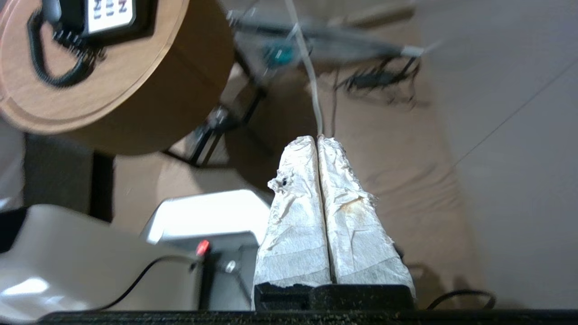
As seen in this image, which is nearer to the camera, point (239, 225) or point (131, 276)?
point (131, 276)

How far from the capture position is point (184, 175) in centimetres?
107.0

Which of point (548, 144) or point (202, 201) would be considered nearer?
point (548, 144)

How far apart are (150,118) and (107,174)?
86.1cm

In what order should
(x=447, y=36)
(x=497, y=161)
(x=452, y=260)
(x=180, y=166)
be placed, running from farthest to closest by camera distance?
(x=180, y=166), (x=452, y=260), (x=447, y=36), (x=497, y=161)

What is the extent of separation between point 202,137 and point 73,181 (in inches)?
17.48

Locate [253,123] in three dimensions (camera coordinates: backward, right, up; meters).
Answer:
(-1.058, -0.140, 0.148)

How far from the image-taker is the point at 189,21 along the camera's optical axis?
16.64 inches

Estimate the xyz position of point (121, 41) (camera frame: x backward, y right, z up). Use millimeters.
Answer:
(-437, -260, 187)

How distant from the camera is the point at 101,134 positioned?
45.0 centimetres

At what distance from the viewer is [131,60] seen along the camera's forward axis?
424 millimetres

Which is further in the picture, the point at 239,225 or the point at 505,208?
the point at 239,225

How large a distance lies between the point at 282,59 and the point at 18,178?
83.2cm

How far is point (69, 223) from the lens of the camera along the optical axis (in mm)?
303

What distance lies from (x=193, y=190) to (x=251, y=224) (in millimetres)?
447

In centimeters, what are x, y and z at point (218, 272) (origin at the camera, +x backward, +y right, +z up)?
(-66.1, -16.7, -24.9)

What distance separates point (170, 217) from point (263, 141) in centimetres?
41.7

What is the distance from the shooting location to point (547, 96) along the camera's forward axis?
0.36 meters

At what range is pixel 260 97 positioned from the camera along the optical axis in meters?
1.04

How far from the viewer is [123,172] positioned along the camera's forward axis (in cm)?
114.0

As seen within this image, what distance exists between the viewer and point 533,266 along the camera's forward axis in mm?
455

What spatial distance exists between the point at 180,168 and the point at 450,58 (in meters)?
0.93

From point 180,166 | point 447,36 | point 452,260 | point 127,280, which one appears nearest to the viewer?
point 127,280
